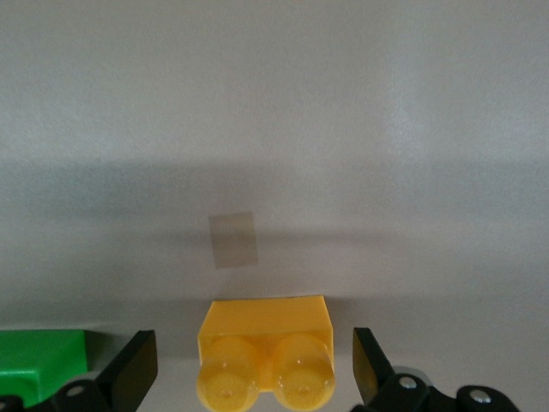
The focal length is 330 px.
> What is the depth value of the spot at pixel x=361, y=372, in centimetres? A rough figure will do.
13
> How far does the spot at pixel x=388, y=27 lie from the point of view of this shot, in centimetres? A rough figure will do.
17
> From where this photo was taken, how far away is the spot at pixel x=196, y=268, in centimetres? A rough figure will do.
19
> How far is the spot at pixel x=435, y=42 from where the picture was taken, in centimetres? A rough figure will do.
17
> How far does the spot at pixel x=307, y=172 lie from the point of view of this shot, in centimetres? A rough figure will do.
18
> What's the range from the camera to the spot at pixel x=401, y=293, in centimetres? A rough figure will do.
19
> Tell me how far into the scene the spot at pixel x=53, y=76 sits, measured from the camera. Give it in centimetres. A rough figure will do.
17
